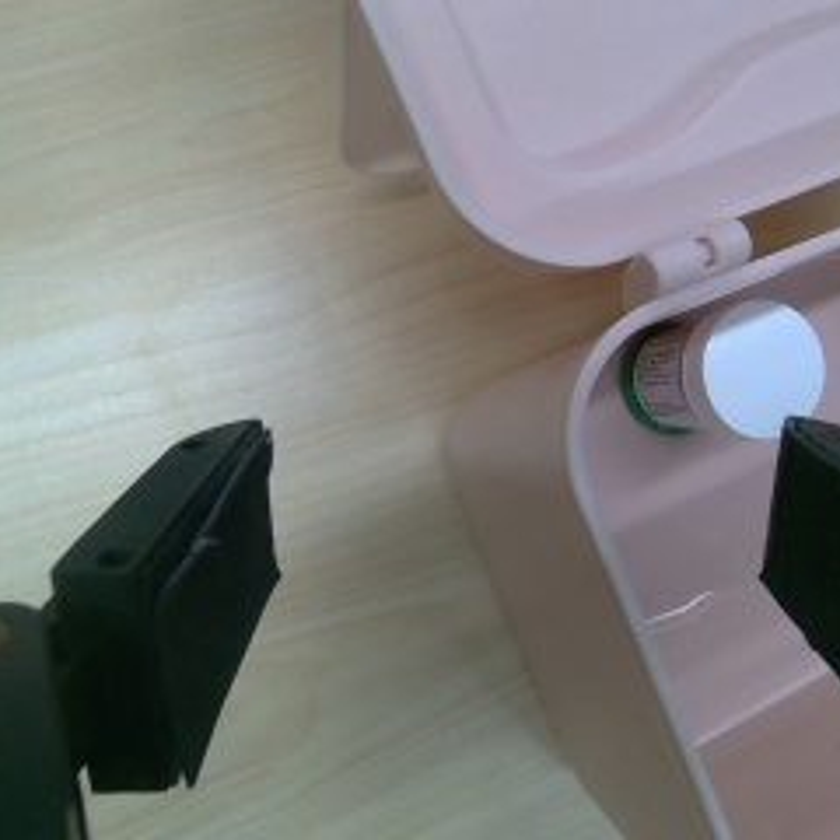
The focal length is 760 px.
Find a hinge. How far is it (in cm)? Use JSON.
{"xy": [687, 260], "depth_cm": 12.7}
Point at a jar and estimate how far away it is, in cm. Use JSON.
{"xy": [729, 372], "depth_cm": 21.2}
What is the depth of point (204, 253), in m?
0.237
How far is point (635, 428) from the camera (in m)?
0.264
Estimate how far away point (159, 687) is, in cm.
6.8
